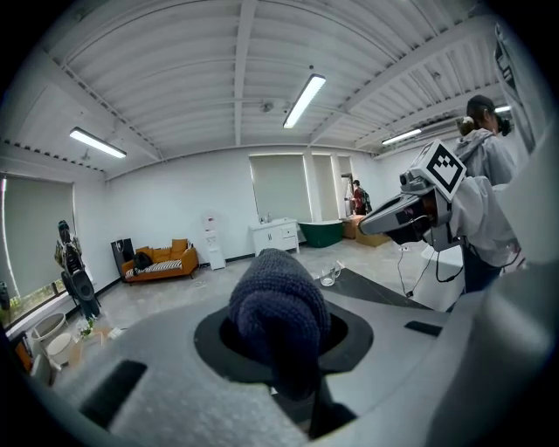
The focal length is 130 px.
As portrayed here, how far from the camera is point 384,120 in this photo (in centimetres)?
214.9

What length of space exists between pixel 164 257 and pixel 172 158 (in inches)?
91.54

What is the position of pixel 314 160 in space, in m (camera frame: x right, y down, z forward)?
(1.076, -1.903, 3.649)

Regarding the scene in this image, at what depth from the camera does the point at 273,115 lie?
82.73 inches

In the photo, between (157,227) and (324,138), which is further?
(324,138)

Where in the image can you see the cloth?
[277, 305]

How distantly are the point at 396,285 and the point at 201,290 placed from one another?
9.408 feet

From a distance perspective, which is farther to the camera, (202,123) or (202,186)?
(202,186)

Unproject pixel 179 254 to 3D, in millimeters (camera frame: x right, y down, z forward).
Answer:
(-2187, 683, 2459)

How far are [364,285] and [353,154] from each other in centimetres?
492.2

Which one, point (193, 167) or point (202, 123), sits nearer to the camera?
point (202, 123)

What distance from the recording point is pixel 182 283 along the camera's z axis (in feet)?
6.84

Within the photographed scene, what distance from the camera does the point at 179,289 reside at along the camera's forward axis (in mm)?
1876

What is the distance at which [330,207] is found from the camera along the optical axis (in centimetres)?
390.8

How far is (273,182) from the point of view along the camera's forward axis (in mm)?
3317

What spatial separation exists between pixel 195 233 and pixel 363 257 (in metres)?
3.63

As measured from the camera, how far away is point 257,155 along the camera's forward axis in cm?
313.7

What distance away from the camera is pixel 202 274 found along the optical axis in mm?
2449
